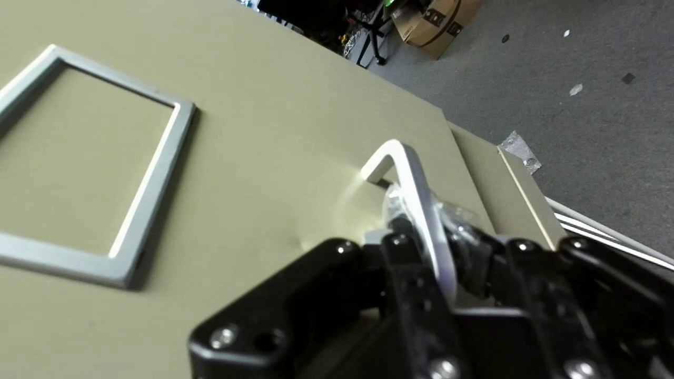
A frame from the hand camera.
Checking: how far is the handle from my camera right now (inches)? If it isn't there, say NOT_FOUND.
5.8 in.
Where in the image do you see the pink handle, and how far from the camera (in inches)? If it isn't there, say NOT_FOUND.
NOT_FOUND
